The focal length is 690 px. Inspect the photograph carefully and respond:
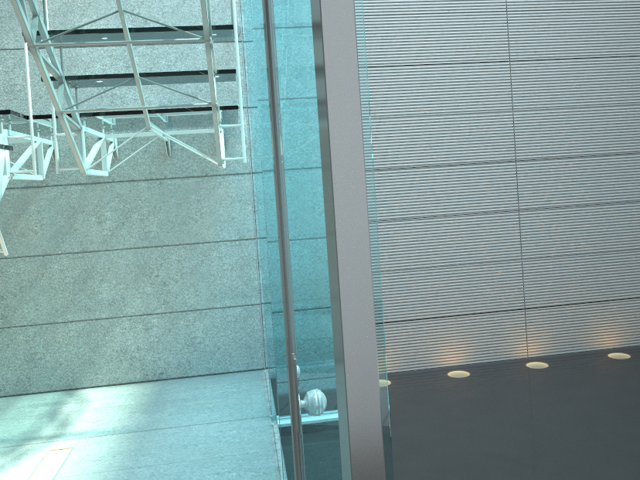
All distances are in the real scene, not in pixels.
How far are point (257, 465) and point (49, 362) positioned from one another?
1868 mm

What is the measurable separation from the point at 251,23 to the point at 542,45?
2.53m

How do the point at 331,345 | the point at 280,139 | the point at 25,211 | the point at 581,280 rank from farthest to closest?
1. the point at 581,280
2. the point at 25,211
3. the point at 280,139
4. the point at 331,345

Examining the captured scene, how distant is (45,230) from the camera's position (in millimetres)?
4084

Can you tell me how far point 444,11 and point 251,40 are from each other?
2.05 meters

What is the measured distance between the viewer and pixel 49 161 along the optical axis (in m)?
3.86

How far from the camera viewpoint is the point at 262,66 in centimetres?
178

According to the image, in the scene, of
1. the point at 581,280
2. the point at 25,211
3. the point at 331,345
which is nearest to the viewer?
the point at 331,345

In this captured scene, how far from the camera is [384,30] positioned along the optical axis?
4.07 metres

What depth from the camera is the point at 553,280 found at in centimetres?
430

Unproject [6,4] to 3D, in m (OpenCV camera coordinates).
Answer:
(-1.82, -1.37, 3.96)

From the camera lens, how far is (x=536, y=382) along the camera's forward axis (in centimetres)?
383

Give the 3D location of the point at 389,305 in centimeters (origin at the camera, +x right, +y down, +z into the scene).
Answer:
(42, 40, 419)

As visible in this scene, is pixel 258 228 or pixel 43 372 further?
pixel 43 372

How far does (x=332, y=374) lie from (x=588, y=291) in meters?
4.02

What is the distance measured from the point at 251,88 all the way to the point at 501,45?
201 cm

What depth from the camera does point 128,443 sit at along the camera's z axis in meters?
3.22

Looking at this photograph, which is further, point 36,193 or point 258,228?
point 36,193

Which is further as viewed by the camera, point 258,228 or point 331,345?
point 258,228

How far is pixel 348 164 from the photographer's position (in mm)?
554

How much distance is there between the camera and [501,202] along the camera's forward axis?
4.22 meters

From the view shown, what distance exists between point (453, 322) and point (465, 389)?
0.53 m

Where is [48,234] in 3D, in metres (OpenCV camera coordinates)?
(-1.59, -0.03, 4.09)
